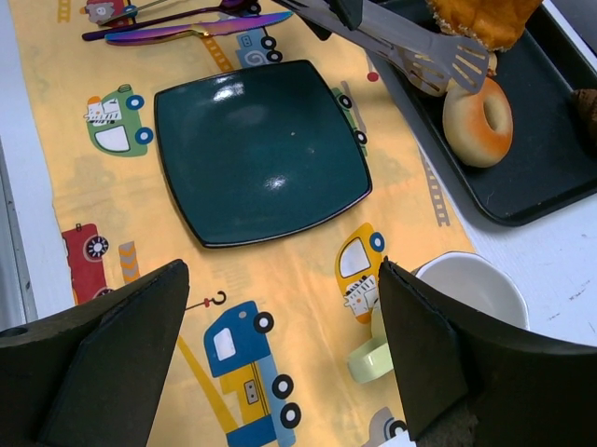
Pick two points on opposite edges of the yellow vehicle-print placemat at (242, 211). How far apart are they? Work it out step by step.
Actual size ≈ 36.0 cm
Edges: (67, 249), (431, 172)
Size in the image = √((431 − 67)² + (249 − 172)²) = 372 px
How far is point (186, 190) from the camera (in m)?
0.329
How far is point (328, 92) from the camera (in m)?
0.383
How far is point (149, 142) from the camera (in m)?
0.363
